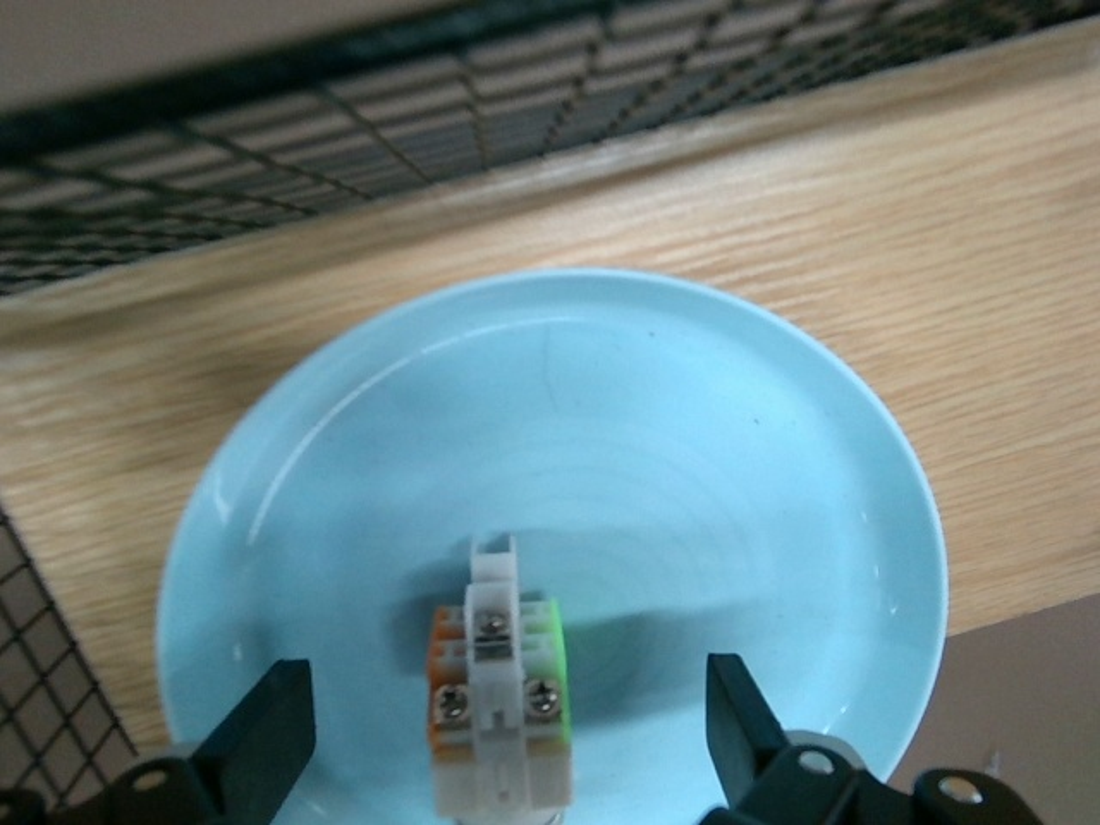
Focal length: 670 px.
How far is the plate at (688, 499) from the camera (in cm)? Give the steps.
Physical span ≈ 18.0 cm
Opposite edges: (171, 547), (944, 547)
Span in the image = 944 − 171 = 773 px
Depth = focal length × physical span ÷ span in the image = 670 × 18.0 ÷ 773 = 15.6 cm
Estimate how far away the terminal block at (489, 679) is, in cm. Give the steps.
Physical span ≈ 2.9 cm
Opposite edges: (430, 679), (568, 679)
Span in the image = 568 − 430 = 138 px
Depth = focal length × physical span ÷ span in the image = 670 × 2.9 ÷ 138 = 14.1 cm
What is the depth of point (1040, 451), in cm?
17.9
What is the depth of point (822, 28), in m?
0.083
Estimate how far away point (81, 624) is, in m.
0.163
